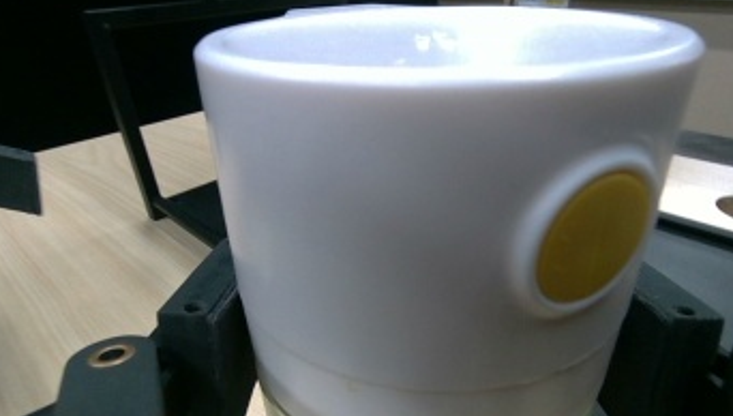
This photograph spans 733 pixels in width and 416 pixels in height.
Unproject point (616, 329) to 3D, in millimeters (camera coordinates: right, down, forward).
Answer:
(37, 18, 68)

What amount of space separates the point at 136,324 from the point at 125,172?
0.752 feet

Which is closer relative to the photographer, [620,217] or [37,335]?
[620,217]

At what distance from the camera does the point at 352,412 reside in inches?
2.39

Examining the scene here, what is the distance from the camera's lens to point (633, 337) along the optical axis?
0.076 m

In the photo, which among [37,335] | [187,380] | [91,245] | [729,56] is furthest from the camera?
[729,56]

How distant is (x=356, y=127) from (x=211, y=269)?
0.168 ft

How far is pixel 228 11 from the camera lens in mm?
335

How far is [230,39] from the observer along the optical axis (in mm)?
68

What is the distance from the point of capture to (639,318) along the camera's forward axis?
2.91 inches

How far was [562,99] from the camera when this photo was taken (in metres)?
0.043

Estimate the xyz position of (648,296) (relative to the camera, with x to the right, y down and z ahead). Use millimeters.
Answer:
(46, 14, 74)

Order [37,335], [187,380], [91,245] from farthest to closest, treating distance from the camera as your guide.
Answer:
1. [91,245]
2. [37,335]
3. [187,380]

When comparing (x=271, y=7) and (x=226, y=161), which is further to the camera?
(x=271, y=7)

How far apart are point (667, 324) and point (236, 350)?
2.68 inches

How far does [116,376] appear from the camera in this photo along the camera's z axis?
0.203 feet

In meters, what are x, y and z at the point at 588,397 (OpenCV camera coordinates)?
(0.034, 0.029, 0.070)

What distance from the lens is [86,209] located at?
0.366 m

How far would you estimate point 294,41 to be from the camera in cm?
8.2

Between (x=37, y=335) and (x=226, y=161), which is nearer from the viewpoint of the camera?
(x=226, y=161)

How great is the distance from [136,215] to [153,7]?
149 millimetres

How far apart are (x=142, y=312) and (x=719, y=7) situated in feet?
5.106

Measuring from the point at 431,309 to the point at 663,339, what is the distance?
0.139 feet
